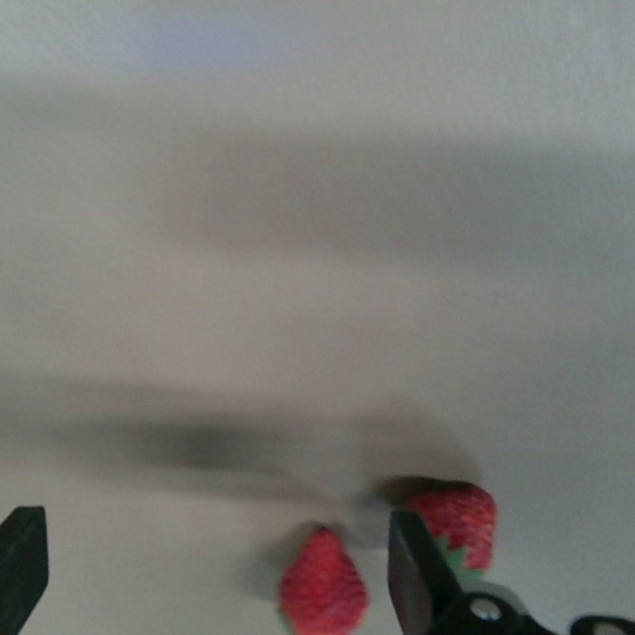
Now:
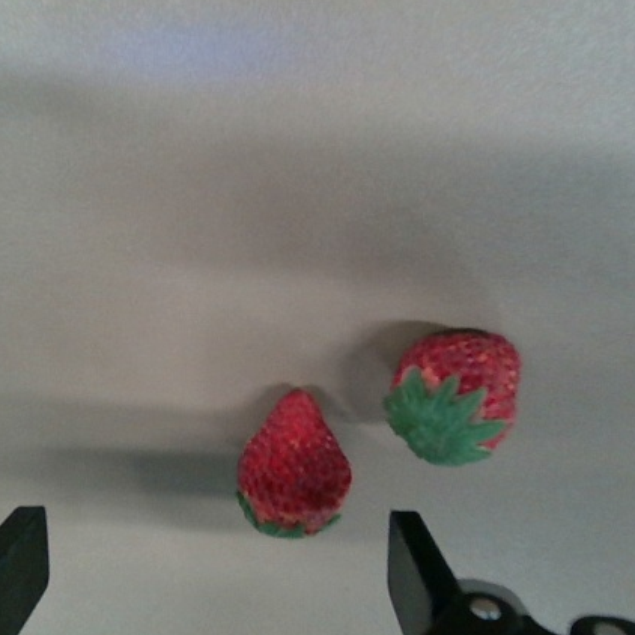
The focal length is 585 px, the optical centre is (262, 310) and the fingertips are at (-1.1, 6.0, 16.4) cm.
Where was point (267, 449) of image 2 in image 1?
[301, 580]
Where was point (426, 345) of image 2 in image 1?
[423, 505]
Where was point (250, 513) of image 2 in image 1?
[289, 630]
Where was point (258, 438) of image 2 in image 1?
[293, 570]
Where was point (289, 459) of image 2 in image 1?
[319, 590]
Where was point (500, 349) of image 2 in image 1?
[479, 506]
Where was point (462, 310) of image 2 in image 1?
[451, 465]
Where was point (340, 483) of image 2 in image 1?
[359, 607]
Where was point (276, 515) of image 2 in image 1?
[308, 633]
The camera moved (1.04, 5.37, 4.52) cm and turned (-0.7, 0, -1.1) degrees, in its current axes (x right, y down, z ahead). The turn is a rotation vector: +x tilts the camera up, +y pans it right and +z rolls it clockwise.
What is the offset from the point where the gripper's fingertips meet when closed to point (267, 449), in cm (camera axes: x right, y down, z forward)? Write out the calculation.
Match in image 1: (301, 580)
Lens distortion: small
Without the rotation = (301, 580) rotated by (0.7, 0, 1.1) degrees = (296, 572)
Parallax in y = 572 - 449 = 123 px
Pixels from centre = 572 - 310 = 262 px
Depth = (focal length * move down - pixels from centre * move ahead) / parallax = (585 * 5.37 - 262 * 4.52) / 123 = (3141.45 - 1184.24) / 123 = 1957.21 / 123 = 15.9 cm
Right of the camera = (x - centre x) * depth / focal length = (267 - 262) * 15.9 / 585 = 0.1 cm
Down from the camera = (y - centre y) * depth / focal length = (449 - 310) * 15.9 / 585 = 3.8 cm
Offset = (right, down, depth) - fingertips = (0.1, 3.8, 15.9) - (-1.1, 6.0, 16.4) = (1.2, -2.2, -0.5) cm
Would closing now pinch that exact spot? no
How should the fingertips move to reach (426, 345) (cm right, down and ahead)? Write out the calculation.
Match in image 1: (423, 505)
Lens distortion: small
Without the rotation = (423, 505) rotated by (0.7, 0, 1.1) degrees = (419, 500)
Parallax in y = 500 - 345 = 155 px
Pixels from centre = 500 - 310 = 190 px
Depth = (focal length * move down - pixels from centre * move ahead) / parallax = (585 * 5.37 - 190 * 4.52) / 155 = (3141.45 - 858.8) / 155 = 2282.65 / 155 = 14.7 cm
Right of the camera = (x - centre x) * depth / focal length = (426 - 262) * 14.7 / 585 = 4.1 cm
Down from the camera = (y - centre y) * depth / focal length = (345 - 310) * 14.7 / 585 = 0.9 cm
Offset = (right, down, depth) - fingertips = (4.1, 0.9, 14.7) - (-1.1, 6.0, 16.4) = (5.2, -5.1, -1.7) cm
Would closing now pinch that exact spot? no
